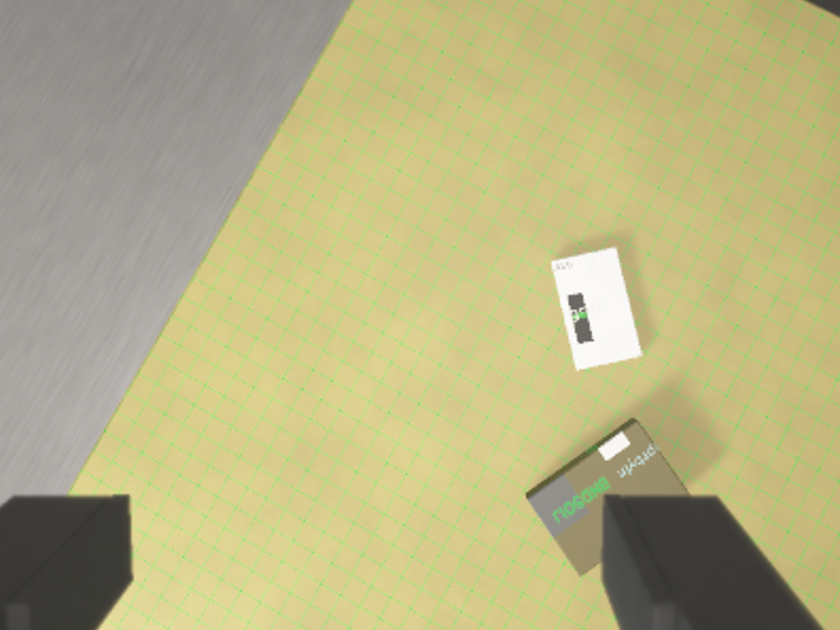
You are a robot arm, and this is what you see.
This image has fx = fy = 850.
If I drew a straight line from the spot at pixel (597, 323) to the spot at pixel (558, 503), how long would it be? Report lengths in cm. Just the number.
9.4

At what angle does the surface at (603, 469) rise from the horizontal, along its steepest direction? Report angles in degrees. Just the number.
0

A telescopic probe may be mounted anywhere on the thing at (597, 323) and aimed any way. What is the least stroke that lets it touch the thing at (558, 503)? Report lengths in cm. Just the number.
3.0

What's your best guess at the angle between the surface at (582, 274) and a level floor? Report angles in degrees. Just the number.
0

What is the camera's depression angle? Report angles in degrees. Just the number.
86

